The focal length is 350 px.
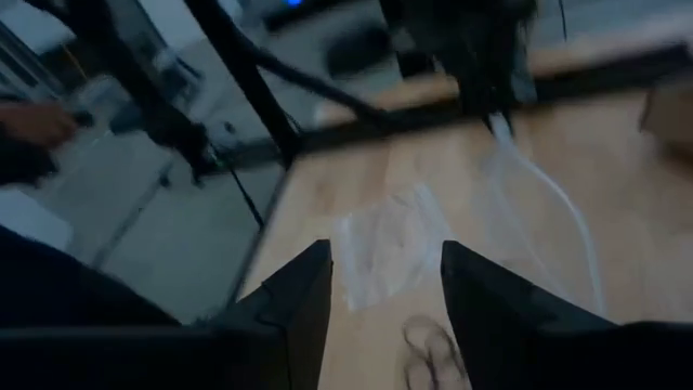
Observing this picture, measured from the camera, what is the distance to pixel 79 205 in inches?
108.18

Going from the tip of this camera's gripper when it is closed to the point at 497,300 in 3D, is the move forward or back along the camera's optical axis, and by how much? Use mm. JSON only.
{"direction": "back", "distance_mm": 40}

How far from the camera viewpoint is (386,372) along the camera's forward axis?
36.2 cm

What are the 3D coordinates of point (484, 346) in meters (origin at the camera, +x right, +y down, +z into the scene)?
(0.029, 0.032, 0.076)

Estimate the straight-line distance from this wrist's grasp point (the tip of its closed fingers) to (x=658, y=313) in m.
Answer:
0.340

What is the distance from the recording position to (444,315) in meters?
0.379

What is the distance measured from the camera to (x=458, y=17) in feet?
0.667

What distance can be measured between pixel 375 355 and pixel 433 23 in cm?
32.4

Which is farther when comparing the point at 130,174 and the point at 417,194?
the point at 130,174

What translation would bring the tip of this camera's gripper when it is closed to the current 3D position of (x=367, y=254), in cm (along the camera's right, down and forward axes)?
(1.4, 5.9, 36.8)

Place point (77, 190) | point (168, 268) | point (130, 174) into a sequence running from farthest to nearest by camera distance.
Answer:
point (77, 190)
point (130, 174)
point (168, 268)

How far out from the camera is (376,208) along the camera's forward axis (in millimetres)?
529

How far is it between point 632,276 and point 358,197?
1.152ft

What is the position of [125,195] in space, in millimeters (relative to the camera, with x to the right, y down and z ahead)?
(-1644, -10, 2557)

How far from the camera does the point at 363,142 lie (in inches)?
25.97

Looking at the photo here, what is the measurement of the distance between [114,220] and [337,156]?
232.3 centimetres

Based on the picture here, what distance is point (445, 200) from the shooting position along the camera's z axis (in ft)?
1.604

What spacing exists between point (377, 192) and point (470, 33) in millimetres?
361

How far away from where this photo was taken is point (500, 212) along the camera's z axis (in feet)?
1.452

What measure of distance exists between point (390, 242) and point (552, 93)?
0.343 m

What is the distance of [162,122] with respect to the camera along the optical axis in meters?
0.704

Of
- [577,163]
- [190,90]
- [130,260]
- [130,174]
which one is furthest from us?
[130,174]

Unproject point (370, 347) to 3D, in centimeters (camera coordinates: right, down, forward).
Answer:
(2.3, 16.5, 38.7)

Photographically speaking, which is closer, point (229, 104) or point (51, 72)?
point (229, 104)

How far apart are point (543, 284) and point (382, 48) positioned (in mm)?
292

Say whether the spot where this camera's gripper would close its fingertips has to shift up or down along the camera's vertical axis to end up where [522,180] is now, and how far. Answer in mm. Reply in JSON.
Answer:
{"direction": "up", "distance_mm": 40}
